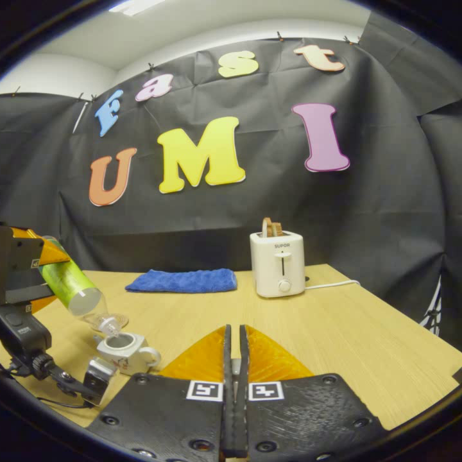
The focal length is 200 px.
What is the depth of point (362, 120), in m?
0.514
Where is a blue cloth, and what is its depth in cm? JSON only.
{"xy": [215, 280], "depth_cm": 61.0}
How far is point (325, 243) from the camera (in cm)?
66.2
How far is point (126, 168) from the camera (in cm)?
78.6
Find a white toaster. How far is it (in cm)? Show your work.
Location: (278, 254)
Edges: (251, 266), (304, 262)
Span in the image = √((304 − 251)² + (266 − 262)²) = 53 px
Actual span ≈ 12.7 cm
Depth = focal length × actual span ÷ span in the image = 200 × 12.7 ÷ 53 = 47.9 cm
